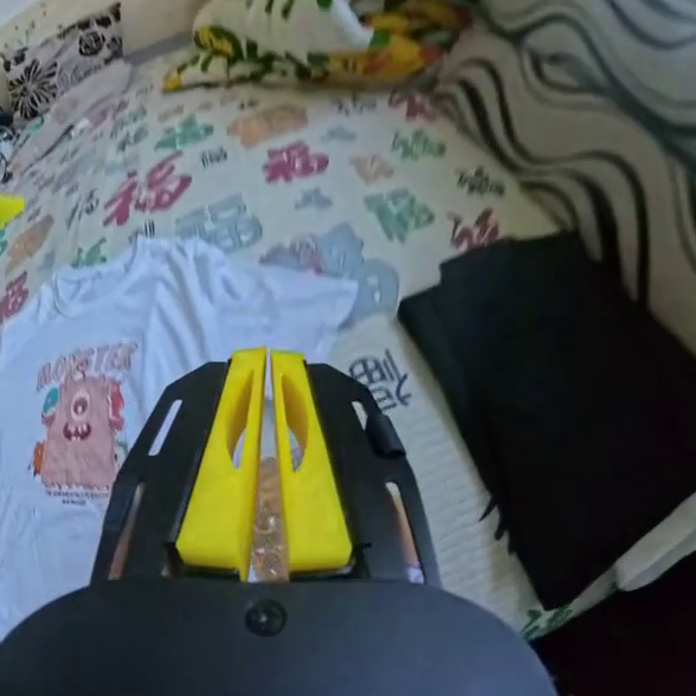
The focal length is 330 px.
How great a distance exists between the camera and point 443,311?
361 millimetres

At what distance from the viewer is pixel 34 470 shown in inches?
12.19

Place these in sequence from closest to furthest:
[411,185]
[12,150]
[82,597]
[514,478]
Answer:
[82,597]
[514,478]
[411,185]
[12,150]

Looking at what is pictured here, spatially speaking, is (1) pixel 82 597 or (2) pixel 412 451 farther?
(2) pixel 412 451

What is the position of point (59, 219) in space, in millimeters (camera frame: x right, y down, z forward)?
(-637, -311, 537)

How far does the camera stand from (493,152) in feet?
1.740

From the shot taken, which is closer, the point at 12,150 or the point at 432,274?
the point at 432,274

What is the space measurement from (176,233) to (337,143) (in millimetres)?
336

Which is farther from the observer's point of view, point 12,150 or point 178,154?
point 12,150

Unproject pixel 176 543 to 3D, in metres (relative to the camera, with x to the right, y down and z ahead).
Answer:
(-0.032, 0.039, 0.053)

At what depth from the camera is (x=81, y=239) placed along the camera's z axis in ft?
1.606

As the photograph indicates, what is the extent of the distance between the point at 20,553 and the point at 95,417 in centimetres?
25.4

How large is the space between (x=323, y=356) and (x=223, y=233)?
25.9cm

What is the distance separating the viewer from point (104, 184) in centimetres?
56.5

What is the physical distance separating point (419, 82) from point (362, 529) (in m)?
0.852

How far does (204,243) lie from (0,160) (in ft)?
4.724

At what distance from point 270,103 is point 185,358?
64.8 centimetres

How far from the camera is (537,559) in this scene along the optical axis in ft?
0.857

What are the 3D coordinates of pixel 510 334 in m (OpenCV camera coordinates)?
(0.169, -0.015, 0.329)

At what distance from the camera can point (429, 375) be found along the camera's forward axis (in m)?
0.372

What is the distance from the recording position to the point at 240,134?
23.31 inches

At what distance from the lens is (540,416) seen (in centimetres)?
29.2

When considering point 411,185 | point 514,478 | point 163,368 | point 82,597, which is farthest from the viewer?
point 411,185
